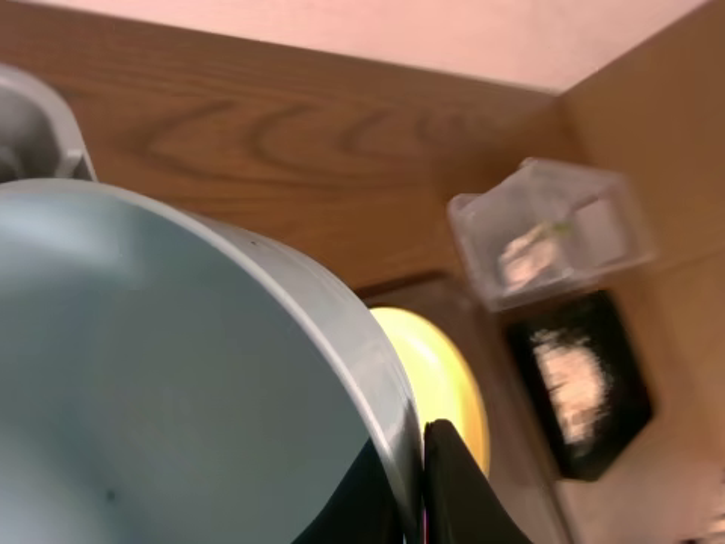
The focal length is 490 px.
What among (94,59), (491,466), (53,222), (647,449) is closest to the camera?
(53,222)

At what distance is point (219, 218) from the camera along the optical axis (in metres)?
0.364

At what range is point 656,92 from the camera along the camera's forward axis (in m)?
0.855

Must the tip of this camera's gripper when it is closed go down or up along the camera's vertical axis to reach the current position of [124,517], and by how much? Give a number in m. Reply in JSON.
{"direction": "down", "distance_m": 0.027}

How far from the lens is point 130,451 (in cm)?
12.8

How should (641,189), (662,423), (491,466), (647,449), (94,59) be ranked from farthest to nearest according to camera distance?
(641,189), (662,423), (647,449), (491,466), (94,59)

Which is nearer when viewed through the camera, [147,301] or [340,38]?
[147,301]

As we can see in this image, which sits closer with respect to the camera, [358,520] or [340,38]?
[358,520]

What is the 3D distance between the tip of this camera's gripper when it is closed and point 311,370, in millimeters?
28

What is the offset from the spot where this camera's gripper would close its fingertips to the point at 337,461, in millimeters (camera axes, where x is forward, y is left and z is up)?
(20, 14, -10)

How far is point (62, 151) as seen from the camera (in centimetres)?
21.1

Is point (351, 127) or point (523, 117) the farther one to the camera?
point (523, 117)

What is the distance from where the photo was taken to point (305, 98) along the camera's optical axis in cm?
46.6

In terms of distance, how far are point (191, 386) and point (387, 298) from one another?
0.318 meters

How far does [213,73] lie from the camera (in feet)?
1.334

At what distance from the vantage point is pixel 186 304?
0.385 ft

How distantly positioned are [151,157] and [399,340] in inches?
9.07

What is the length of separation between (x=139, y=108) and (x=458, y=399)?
1.107ft

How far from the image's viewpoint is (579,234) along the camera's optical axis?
735 millimetres

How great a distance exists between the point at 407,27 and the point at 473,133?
18.4 centimetres

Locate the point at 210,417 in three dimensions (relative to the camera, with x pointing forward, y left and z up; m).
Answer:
(0.124, 0.037, -0.036)

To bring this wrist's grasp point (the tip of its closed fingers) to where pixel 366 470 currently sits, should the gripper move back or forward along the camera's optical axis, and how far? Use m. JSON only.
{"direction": "back", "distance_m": 0.023}

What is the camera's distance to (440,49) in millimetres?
599

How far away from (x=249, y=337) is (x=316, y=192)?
32.8cm

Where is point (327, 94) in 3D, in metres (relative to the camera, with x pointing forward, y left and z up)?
(0.488, 0.034, 0.175)

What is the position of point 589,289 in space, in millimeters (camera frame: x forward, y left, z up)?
(684, -330, -25)

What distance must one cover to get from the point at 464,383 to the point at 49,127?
1.148 feet
